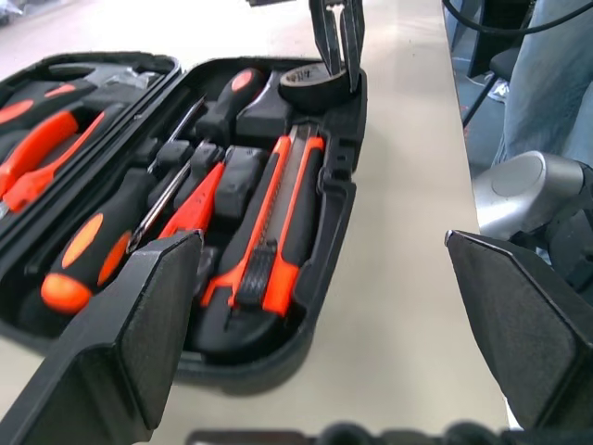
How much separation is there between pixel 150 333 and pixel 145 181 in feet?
0.50

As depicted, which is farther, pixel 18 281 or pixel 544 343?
pixel 18 281

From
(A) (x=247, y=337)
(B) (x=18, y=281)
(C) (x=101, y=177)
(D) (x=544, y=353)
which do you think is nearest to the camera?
(D) (x=544, y=353)

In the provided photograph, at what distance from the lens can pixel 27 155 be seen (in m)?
0.22

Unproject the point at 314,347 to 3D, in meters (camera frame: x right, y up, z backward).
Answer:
(0.008, -0.053, -0.154)

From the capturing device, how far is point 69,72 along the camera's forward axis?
30.8 centimetres

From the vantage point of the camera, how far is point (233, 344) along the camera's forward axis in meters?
0.14

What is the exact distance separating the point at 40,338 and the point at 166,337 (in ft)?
0.32

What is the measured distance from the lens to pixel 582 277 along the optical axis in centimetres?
27.2

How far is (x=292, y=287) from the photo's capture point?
150mm

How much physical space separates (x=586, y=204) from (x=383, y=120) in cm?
20.1

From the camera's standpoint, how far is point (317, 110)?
0.799ft

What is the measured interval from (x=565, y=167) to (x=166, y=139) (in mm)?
373

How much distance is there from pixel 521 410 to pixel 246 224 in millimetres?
132

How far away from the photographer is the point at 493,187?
16.15 inches

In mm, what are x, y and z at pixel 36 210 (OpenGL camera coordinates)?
(-128, 6, -179)

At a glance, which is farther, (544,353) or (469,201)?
(469,201)

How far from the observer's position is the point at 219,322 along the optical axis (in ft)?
0.47

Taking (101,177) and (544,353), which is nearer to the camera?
(544,353)

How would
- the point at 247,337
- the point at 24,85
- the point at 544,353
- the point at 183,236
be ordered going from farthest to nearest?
the point at 24,85 > the point at 247,337 > the point at 183,236 > the point at 544,353

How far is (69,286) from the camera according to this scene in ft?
0.52

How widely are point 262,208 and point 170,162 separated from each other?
0.07 m

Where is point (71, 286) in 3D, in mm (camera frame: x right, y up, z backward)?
(-97, -28, -158)
